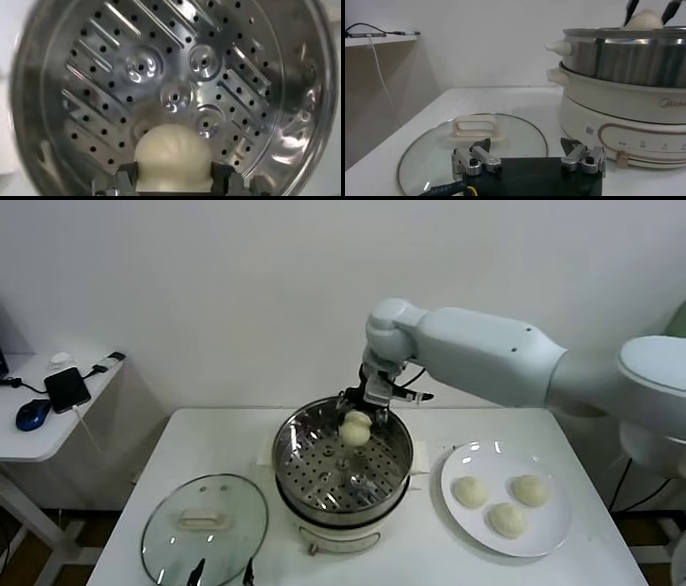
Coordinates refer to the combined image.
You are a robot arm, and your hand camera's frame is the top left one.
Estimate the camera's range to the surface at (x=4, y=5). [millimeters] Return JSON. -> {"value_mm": 350}
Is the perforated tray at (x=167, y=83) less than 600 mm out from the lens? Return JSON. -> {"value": true}
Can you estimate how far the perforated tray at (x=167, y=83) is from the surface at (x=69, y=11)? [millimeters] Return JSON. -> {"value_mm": 119}
